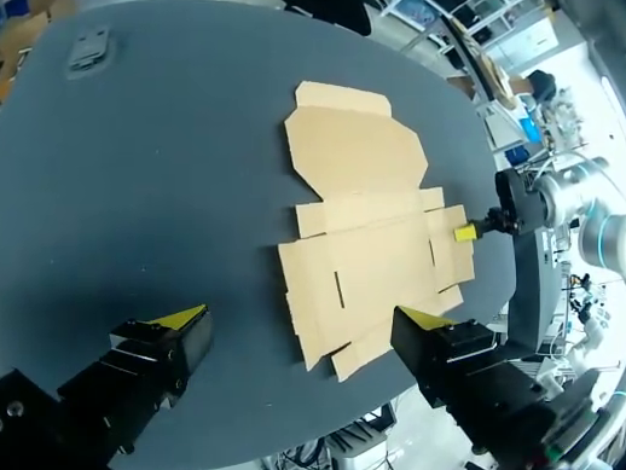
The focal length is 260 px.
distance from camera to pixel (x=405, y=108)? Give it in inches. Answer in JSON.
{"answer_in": 17.5}

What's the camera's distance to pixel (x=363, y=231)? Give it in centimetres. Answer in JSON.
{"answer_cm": 33.3}

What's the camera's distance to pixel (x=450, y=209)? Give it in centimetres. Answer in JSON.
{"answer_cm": 43.9}

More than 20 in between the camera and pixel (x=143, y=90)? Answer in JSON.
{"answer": false}

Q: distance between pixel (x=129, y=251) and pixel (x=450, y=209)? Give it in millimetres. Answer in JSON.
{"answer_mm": 507}

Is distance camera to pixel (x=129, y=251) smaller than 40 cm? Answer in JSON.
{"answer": true}

